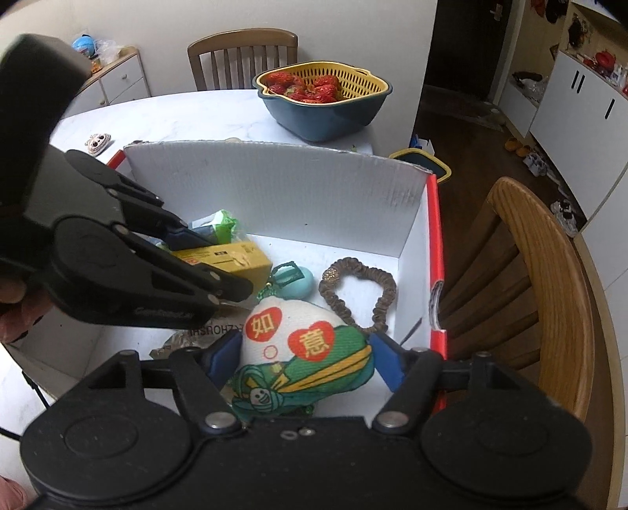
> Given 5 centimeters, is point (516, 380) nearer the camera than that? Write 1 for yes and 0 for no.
0
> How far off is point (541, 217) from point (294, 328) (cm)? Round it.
Approx. 37 centimeters.
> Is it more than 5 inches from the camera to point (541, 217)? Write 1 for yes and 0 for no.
1
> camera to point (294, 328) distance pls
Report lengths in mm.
Approx. 131 millimeters.
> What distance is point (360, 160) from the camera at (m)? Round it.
Approx. 0.20 meters.
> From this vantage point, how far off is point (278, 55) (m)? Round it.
Approx. 0.94 meters.
